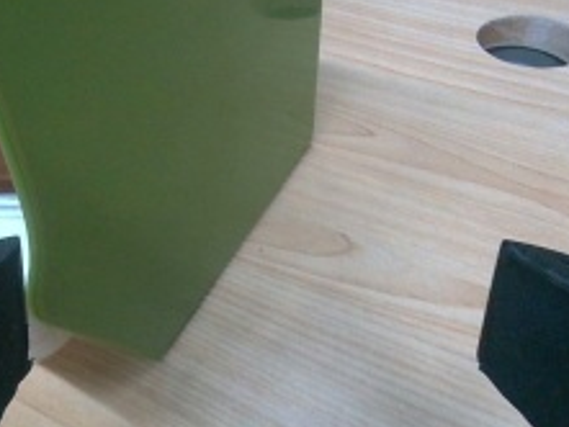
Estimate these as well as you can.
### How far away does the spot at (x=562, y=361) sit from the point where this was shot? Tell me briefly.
Roughly 83 millimetres.

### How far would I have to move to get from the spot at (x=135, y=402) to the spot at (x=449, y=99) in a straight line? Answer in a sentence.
My estimate is 191 millimetres.

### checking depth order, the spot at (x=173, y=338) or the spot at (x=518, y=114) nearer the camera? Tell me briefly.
The spot at (x=173, y=338).

